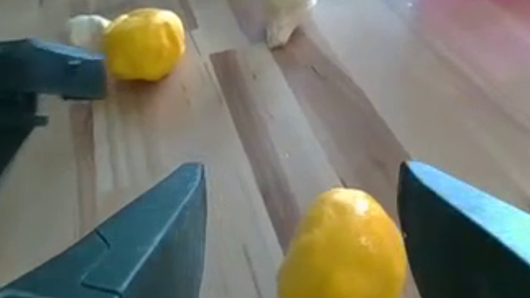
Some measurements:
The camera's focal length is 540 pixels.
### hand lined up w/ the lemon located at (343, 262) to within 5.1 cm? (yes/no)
No.

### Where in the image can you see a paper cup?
No paper cup in view, so I can't say.

